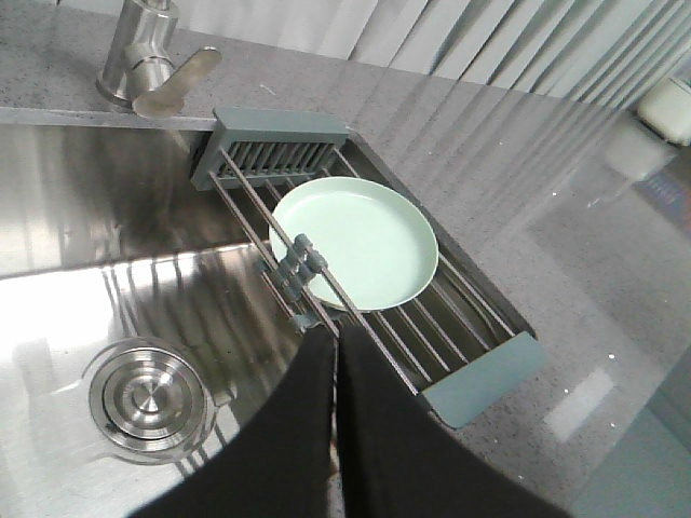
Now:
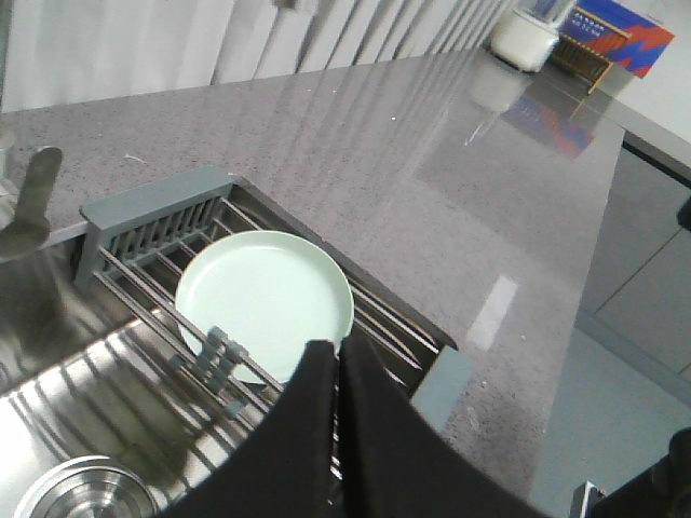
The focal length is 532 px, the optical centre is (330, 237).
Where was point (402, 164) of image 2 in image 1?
[518, 175]
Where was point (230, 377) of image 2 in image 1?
[306, 287]
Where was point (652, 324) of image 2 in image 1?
out of view
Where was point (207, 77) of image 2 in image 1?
[347, 52]
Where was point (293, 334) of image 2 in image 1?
[370, 275]
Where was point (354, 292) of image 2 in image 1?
[441, 259]
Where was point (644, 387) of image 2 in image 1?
out of view
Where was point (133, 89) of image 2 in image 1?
[280, 41]
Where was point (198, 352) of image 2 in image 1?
[281, 257]
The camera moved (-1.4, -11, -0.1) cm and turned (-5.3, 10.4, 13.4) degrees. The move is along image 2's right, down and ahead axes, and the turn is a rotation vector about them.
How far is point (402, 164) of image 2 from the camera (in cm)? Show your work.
Match in image 1: (518, 175)
Lens distortion: small
Corrected for the turn = (518, 175) rotated by (5.3, -10.4, -13.4) degrees = (394, 98)
Disparity in y = 98 - 164 = -66 px
Pixels from centre = 98 - 237 = -139 px
Depth = (focal length · move down - pixels from centre · move ahead) / disparity = (532 · (-11) - (-139) · (-0.1)) / (-66) = (-5852 - 13.9) / (-66) = -5865.9 / (-66) = 88.9 cm
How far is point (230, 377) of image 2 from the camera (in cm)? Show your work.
Match in image 1: (306, 287)
Lens distortion: small
Corrected for the turn = (306, 287) rotated by (5.3, -10.4, -13.4) degrees = (215, 254)
Disparity in y = 254 - 377 = -123 px
Pixels from centre = 254 - 237 = 17 px
Depth = (focal length · move down - pixels from centre · move ahead) / disparity = (532 · (-11) - 17 · (-0.1)) / (-123) = (-5852 - (-1.7)) / (-123) = -5850.3 / (-123) = 47.6 cm
